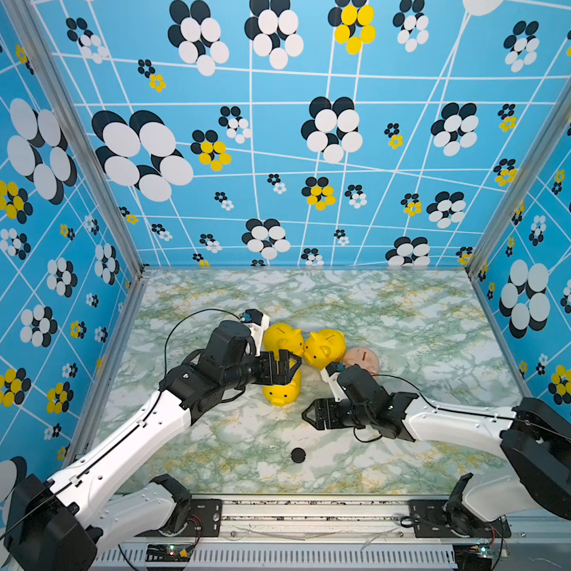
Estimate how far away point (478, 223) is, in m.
1.12
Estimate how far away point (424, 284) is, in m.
1.18
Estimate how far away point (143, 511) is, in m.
0.57
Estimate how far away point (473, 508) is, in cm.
62.4
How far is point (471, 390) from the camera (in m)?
0.94
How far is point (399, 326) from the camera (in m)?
1.07
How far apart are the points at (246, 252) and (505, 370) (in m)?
0.87
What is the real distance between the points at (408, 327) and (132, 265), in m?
0.94
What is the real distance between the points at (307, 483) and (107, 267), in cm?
84.3
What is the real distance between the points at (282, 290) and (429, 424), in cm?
68.6
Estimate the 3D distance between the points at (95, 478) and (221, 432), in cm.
46.7
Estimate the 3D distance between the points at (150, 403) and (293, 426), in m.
0.46
